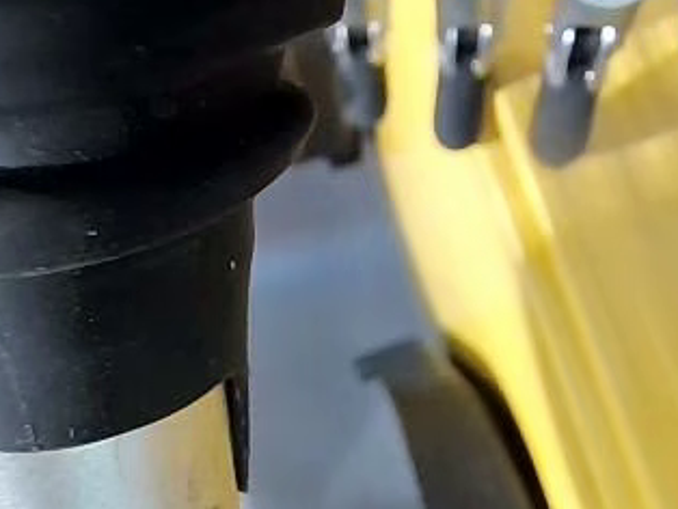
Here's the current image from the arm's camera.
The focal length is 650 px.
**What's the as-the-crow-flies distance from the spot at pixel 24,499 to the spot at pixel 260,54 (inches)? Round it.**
2

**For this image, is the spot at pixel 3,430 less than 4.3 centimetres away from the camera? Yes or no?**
no

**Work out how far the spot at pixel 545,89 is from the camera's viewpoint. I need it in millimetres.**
131

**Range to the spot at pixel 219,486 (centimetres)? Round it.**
9

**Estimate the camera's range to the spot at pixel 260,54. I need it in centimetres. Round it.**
7

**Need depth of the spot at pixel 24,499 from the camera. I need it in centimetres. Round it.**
8

